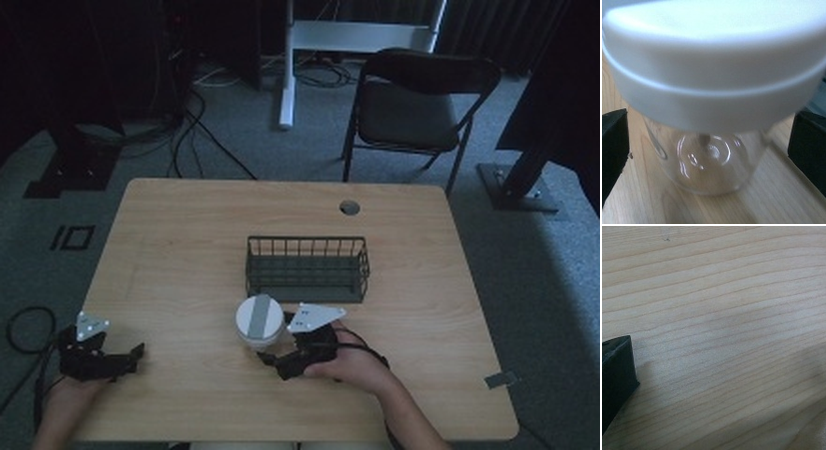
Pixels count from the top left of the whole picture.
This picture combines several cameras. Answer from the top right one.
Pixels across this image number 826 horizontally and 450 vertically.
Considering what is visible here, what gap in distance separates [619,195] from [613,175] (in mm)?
68

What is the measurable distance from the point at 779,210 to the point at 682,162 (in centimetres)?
6.8

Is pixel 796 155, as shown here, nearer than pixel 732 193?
Yes

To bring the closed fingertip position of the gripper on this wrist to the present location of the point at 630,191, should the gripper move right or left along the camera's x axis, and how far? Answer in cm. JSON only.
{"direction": "left", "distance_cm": 5.1}

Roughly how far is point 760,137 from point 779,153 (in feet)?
0.059

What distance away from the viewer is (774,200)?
0.441 ft

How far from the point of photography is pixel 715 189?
134 millimetres

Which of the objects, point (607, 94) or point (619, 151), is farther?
point (607, 94)

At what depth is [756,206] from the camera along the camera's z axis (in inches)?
5.16

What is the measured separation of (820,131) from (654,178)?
0.349ft

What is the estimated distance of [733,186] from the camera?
138 mm

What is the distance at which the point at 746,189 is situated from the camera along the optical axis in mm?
138

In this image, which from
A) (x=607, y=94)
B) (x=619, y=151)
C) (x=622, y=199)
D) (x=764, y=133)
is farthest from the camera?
(x=607, y=94)

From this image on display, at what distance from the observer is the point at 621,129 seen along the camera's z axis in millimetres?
79

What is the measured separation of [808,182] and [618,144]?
0.126 m

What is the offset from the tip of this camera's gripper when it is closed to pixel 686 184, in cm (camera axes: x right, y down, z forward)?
(-1.3, 4.2, 2.1)

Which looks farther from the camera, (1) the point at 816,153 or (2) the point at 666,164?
(2) the point at 666,164

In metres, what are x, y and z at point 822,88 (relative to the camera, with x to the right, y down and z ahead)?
(0.088, -0.019, 0.177)

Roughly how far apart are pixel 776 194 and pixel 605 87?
7.05 inches

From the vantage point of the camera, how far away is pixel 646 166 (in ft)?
0.468

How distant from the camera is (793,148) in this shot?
0.310ft

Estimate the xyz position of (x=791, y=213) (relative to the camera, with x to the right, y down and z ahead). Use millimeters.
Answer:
(47, 62, 130)

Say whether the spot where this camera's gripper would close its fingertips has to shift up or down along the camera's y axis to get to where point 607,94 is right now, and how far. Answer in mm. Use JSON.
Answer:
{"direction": "up", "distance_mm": 23}

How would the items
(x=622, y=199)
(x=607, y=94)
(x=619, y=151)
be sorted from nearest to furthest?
(x=619, y=151) < (x=622, y=199) < (x=607, y=94)

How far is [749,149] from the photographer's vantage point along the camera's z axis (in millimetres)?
155

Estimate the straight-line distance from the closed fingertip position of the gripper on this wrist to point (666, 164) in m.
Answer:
0.050

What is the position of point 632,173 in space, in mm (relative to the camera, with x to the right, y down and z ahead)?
(-58, 44, 139)
